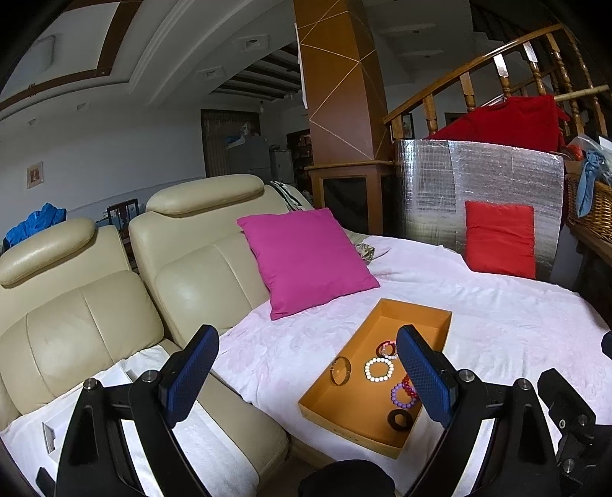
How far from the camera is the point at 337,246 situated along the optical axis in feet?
2.685

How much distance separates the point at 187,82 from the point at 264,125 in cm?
233.2

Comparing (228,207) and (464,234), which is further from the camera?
(464,234)

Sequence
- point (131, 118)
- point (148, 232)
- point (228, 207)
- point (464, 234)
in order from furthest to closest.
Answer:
1. point (131, 118)
2. point (464, 234)
3. point (228, 207)
4. point (148, 232)

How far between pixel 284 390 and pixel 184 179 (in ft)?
13.830

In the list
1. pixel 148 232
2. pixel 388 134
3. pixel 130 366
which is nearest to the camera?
pixel 130 366

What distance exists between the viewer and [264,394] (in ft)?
1.535

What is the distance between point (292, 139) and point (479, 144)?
477.3 centimetres

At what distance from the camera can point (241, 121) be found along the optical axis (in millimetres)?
4229

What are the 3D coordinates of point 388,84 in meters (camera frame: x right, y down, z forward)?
(1.666, -3.597, 3.506)

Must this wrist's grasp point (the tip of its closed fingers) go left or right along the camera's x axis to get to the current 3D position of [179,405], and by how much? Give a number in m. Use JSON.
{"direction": "left", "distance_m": 0.049}

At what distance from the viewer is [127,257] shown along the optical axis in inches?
28.01

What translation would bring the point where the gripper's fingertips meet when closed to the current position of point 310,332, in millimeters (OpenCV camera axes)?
(12, 152, 488)

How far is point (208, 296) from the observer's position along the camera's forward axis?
0.668 m

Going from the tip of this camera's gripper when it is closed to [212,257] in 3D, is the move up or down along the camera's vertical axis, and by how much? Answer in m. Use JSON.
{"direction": "up", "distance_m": 0.055}

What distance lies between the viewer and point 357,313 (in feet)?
2.204

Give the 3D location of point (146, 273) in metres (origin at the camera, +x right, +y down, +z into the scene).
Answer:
(-0.561, 0.037, 0.693)

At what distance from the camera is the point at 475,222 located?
0.948 metres

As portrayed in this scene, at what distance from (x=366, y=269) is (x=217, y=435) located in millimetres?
701

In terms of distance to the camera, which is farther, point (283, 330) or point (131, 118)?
point (131, 118)

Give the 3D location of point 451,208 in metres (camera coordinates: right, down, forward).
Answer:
(0.795, -0.298, 1.085)

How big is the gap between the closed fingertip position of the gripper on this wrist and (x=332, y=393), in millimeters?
369

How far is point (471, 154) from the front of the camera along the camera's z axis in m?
0.895

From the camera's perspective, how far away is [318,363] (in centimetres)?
51.1

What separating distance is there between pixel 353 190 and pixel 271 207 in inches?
17.88

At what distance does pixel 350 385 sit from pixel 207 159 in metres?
4.550

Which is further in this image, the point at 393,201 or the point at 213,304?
the point at 393,201
